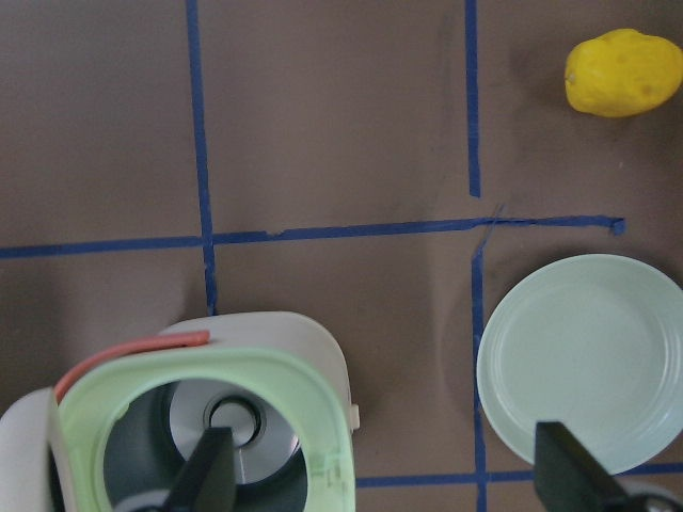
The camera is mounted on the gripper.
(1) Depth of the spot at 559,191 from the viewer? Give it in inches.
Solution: Maybe 18.0 inches.
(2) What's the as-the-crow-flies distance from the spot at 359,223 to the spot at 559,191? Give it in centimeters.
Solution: About 18.7 centimeters apart.
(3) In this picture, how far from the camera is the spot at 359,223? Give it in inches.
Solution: Maybe 18.4 inches.
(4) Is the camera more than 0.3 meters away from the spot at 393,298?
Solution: Yes
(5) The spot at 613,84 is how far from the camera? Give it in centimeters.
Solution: I'd estimate 40.2 centimeters.
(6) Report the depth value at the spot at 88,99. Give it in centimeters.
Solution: It's about 47.1 centimeters away.
